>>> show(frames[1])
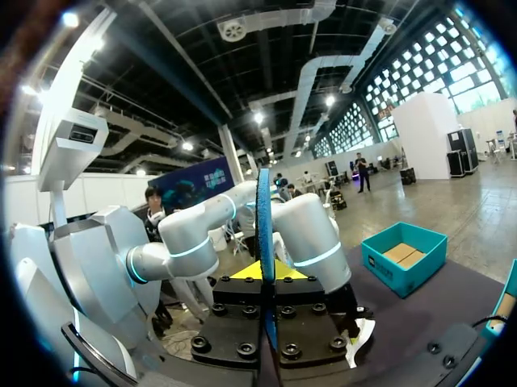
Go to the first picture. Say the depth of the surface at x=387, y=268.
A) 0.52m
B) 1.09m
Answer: A
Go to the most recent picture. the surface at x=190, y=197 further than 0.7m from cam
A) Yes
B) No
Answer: A
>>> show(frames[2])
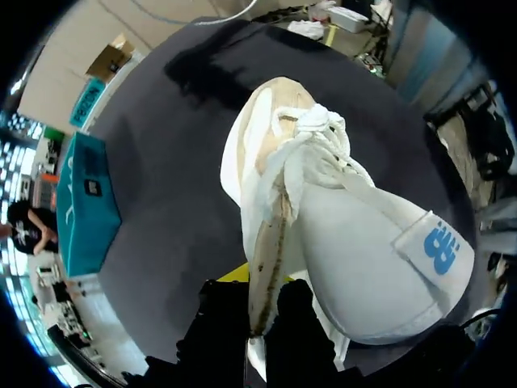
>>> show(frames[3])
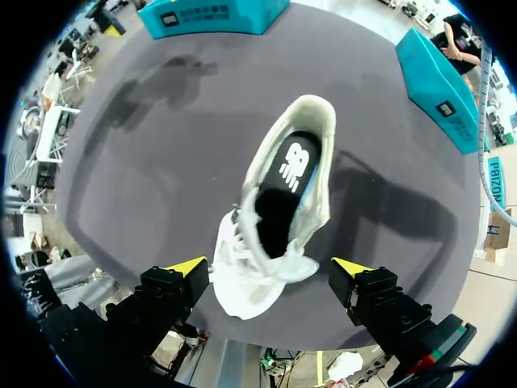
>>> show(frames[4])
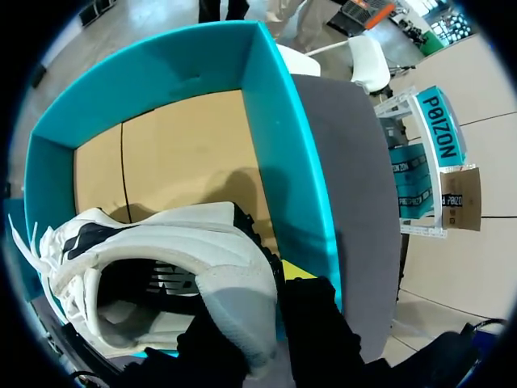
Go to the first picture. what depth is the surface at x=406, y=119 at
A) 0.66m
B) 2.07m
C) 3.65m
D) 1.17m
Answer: C
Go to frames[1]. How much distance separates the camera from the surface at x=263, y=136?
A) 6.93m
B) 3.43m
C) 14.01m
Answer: A
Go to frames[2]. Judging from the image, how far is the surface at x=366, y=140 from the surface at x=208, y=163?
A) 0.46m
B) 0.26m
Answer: B
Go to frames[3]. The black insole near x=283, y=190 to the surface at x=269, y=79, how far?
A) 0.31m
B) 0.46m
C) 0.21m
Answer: C
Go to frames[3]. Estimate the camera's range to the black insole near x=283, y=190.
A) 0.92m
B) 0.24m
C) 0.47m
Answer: B
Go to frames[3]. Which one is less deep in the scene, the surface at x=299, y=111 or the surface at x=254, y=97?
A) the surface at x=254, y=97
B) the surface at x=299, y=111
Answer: B
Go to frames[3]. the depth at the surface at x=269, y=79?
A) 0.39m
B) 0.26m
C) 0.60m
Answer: B
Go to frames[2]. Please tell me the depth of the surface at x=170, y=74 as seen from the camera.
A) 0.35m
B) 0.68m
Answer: A
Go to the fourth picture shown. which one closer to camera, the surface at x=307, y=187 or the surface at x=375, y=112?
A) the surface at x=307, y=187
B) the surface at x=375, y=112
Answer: A
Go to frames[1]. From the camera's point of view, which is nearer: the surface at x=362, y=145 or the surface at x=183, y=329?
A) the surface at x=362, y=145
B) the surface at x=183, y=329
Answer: B
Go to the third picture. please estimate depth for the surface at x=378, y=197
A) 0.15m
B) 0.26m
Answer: B
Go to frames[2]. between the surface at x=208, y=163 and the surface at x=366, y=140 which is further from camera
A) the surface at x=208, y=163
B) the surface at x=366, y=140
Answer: A
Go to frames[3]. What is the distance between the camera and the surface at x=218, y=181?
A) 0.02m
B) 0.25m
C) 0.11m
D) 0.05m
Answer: B
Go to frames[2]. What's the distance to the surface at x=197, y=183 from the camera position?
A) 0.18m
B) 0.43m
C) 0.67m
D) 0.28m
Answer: D
